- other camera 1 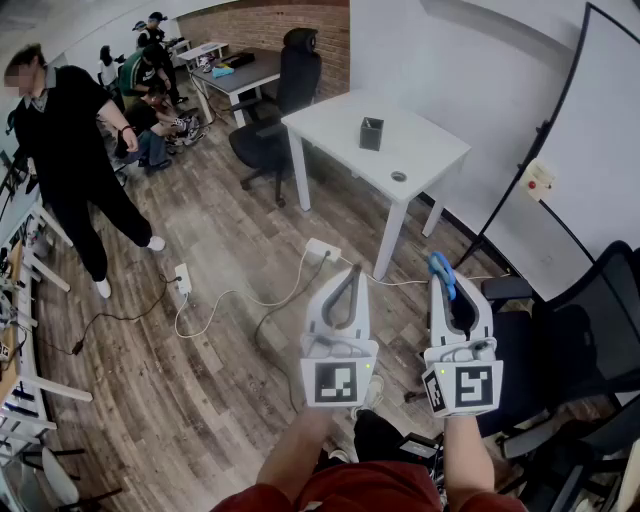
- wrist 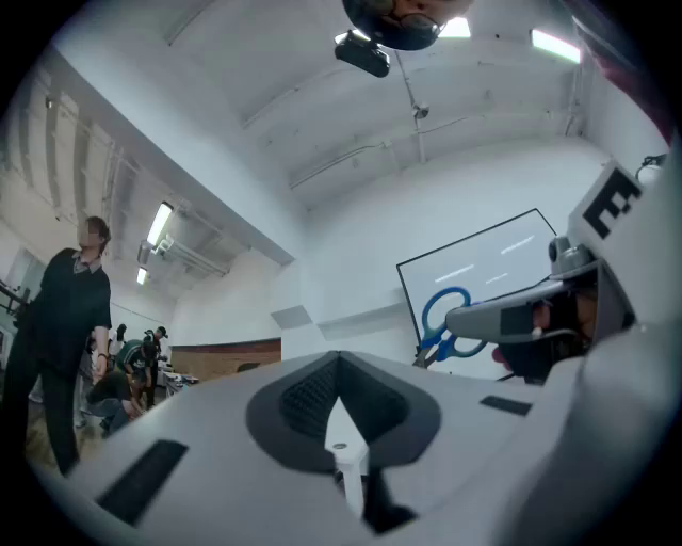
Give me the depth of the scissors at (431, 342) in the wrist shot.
approximately 0.14 m
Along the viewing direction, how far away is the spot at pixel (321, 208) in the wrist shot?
approximately 2.11 m
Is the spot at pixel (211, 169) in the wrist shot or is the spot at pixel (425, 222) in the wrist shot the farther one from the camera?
the spot at pixel (425, 222) in the wrist shot
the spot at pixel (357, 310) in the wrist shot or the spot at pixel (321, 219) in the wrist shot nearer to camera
the spot at pixel (357, 310) in the wrist shot
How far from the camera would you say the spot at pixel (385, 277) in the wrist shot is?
approximately 1.29 m
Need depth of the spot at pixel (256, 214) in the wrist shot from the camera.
approximately 1.23 m
